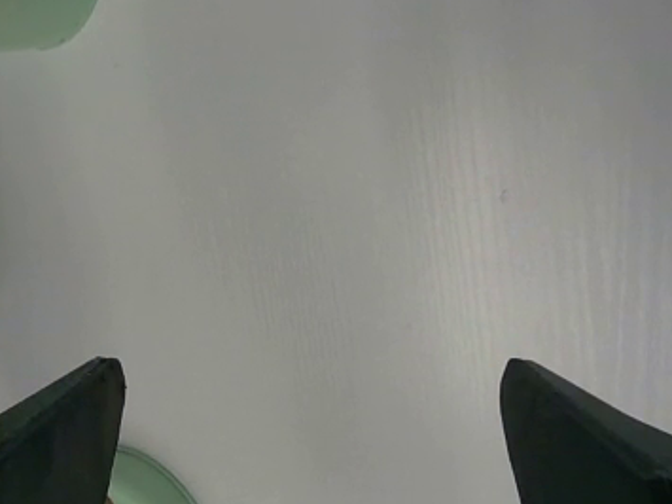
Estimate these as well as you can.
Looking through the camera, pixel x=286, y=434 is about 35.2 cm away.
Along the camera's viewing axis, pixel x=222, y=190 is 32.7 cm out.
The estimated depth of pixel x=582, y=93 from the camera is 24.3 cm.
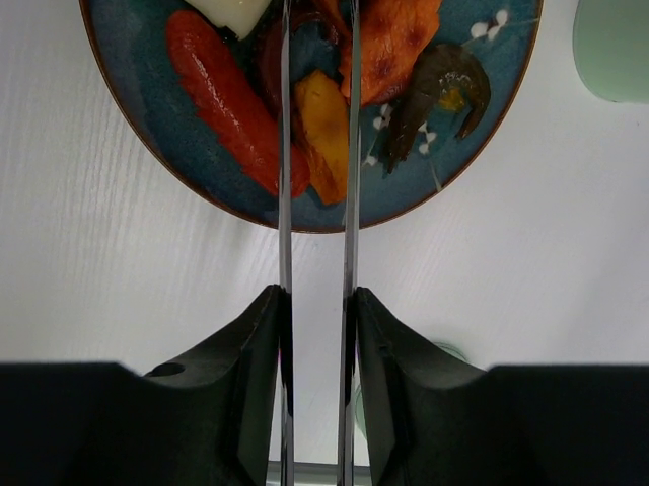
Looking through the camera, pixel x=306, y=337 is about 28.7 cm away.
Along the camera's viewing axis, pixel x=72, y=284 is 23.2 cm out.
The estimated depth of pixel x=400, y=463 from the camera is 6.9 cm.
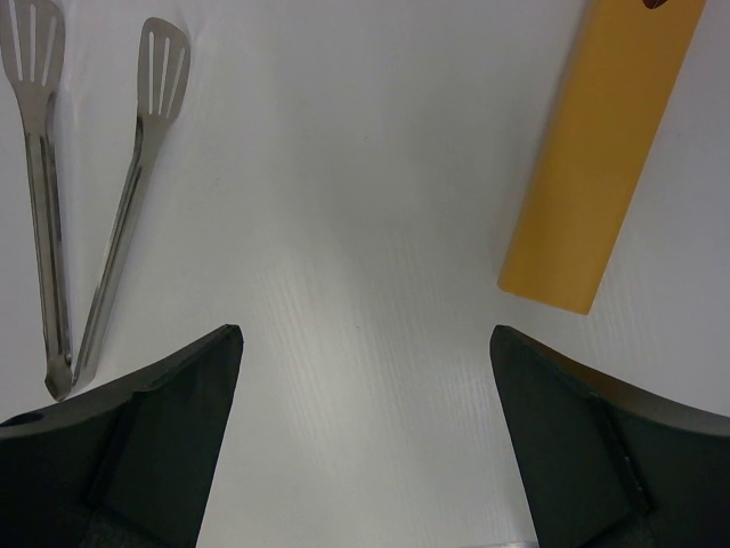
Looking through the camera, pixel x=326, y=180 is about 28.2 cm away.
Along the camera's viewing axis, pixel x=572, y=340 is 27.4 cm out.
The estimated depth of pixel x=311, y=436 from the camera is 31.5 cm.
